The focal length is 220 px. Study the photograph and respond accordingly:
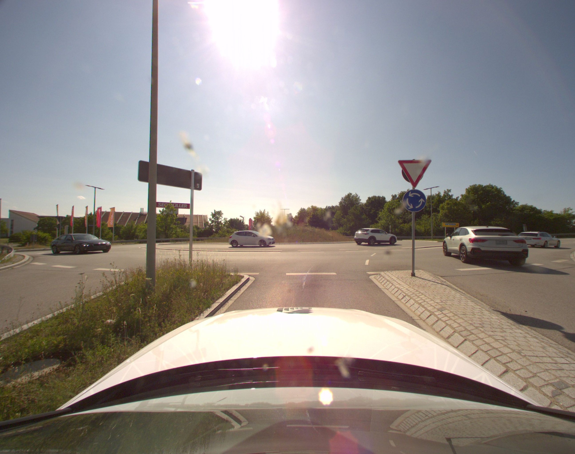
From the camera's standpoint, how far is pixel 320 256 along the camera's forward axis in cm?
1145

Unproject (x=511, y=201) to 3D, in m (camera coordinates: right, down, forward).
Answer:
(51.34, -5.56, 50.23)

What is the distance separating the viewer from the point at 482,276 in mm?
6368

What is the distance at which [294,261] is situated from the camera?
9667 mm

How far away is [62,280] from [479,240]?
14262 mm

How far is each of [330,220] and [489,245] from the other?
65964 millimetres

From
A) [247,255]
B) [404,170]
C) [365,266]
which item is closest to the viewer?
[404,170]

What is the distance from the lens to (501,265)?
8231 millimetres

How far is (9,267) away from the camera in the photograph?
8893mm

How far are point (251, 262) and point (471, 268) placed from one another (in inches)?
327

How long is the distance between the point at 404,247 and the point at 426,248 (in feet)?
5.00

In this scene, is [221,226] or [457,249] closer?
[457,249]

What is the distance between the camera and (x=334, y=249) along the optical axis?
1494 cm

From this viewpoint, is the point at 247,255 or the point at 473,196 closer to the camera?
the point at 247,255

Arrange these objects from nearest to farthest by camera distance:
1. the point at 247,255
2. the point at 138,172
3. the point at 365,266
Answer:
the point at 138,172 < the point at 365,266 < the point at 247,255

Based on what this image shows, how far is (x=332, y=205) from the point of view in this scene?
79.5m

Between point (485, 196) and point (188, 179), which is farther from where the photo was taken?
point (485, 196)

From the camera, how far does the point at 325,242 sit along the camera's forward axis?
21.5 meters

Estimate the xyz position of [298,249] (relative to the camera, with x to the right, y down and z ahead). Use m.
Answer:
(0.50, 1.67, 15.24)

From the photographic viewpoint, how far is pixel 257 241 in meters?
18.5

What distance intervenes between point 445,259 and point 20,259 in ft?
72.9

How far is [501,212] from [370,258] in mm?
59305

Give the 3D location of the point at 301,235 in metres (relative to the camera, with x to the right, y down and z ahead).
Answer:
(1.33, 1.24, 28.12)
